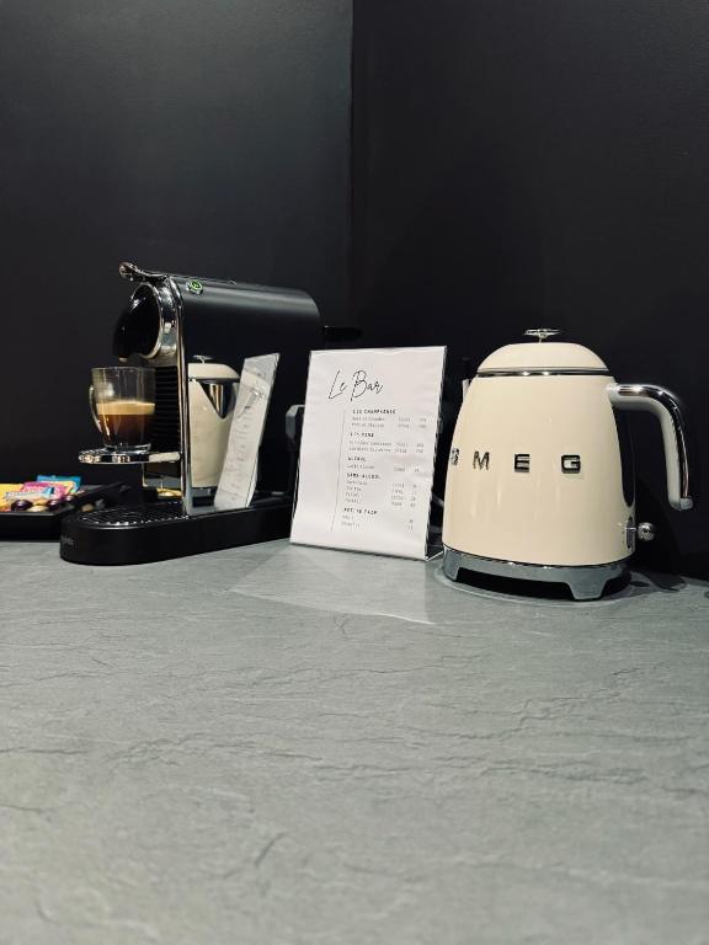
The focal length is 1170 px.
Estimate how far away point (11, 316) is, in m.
1.503
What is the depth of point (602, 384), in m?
1.040
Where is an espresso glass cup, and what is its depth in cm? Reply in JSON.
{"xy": [123, 406], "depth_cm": 122.9}
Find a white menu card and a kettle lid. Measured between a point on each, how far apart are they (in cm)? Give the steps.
White menu card: pixel (369, 450), depth ≈ 120.4 cm
Kettle lid: pixel (543, 357), depth ≈ 103.9 cm
Gap in the image plane ≈ 17.2 cm
Depth gap = 120.4 - 103.9 = 16.5 cm
Straight-line distance = √(gap in the image plane² + depth gap²) = √(17.2² + 16.5²) = 23.8 cm
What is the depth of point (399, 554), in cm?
117.5
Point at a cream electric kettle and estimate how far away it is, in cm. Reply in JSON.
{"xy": [552, 469], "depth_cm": 102.1}
